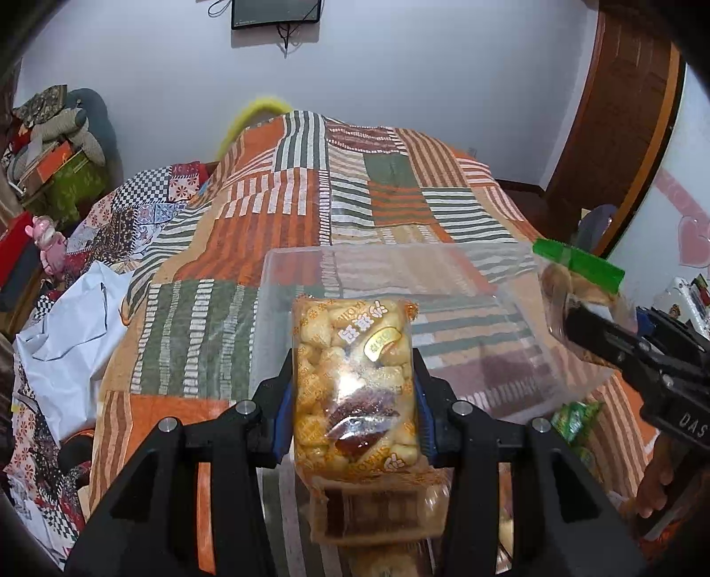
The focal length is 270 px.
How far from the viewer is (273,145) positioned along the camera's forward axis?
19.70 inches

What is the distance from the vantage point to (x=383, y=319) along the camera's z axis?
102 millimetres

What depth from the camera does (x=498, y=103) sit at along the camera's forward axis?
1261mm

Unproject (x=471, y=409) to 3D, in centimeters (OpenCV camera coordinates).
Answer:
(3.6, 3.8, 7.3)

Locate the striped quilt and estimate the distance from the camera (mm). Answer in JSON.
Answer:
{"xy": [310, 200], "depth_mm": 427}

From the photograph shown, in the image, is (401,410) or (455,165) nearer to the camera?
(401,410)

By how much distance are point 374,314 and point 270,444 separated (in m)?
0.060

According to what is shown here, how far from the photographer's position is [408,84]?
3.734ft

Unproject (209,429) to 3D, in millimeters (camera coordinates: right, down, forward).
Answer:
(-44, 43, 65)

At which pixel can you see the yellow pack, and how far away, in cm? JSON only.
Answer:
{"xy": [355, 377], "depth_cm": 9.1}

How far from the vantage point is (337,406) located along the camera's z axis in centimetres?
8.5

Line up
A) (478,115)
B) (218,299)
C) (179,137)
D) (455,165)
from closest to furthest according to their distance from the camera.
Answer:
(218,299) < (455,165) < (179,137) < (478,115)

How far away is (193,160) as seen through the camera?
1.170 metres

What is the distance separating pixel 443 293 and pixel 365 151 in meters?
0.408

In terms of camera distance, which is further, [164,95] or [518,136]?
[518,136]

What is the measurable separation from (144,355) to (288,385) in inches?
8.50

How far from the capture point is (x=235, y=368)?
208 mm

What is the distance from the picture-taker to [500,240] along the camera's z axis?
411 mm

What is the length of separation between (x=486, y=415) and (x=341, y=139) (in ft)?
1.965

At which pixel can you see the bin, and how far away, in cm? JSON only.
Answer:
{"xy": [510, 284], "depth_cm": 31.6}
